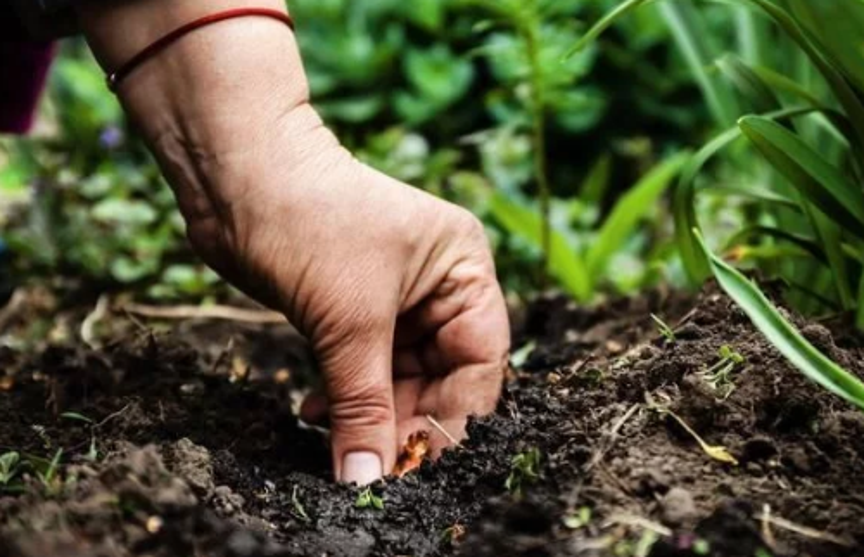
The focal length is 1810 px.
How far off is the twig seen at column 206, row 313 from the red beaded bracelet seen at column 187, row 30 (inches)? A rough figure will do. Tell me briefly.
About 12 inches apart.
What is the true 3D distance from the surface at column 365, row 249 to the surface at column 750, row 40 (inches)? A rough figure will do. Answer in a sentence.
It's about 10 inches.
depth from camera for the twig seen at column 206, row 313
Measure in inches. A rough figure will do. Answer in a sentence.
It's 36 inches away.
Which is the far one, the surface at column 750, row 40 or the surface at column 225, row 33? Tell me briefly.
The surface at column 750, row 40.
How far is the surface at column 268, row 422 away from the surface at column 225, row 33 (inches)? A rough figure will do. Answer in a sentence.
That's roughly 6 inches.
How far does the red beaded bracelet seen at column 187, row 30 lie from the point of view of this shot (inches)? A rough figure will do. Tell me briefly.
Roughly 25 inches from the viewpoint.
